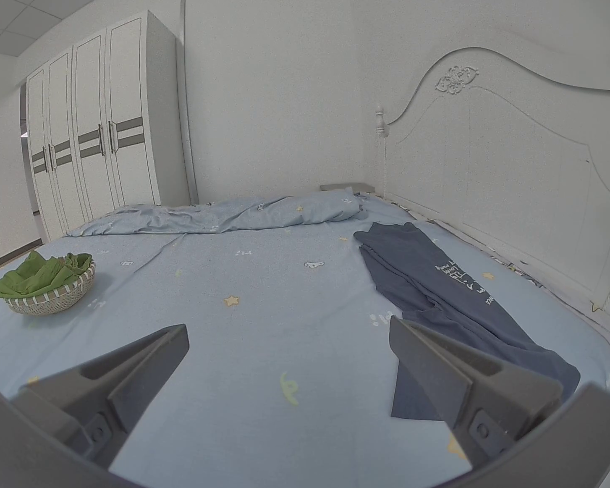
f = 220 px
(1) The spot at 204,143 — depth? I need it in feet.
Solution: ~5.4 ft
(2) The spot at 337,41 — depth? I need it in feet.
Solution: ~4.6 ft
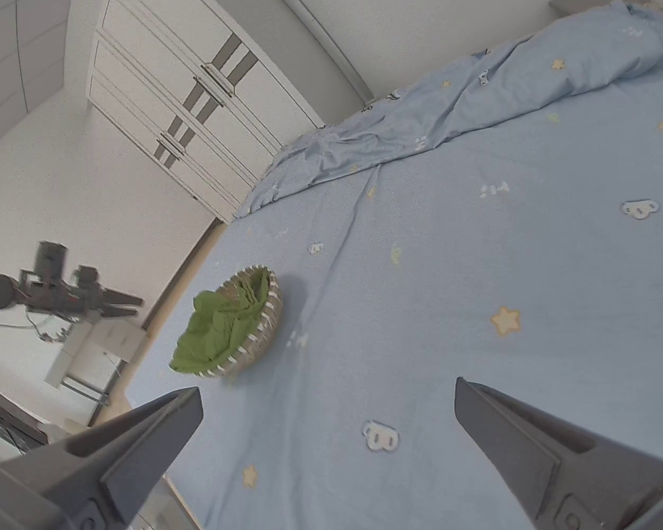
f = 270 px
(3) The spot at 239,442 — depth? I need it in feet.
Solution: ~1.4 ft
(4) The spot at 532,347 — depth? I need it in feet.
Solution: ~0.8 ft
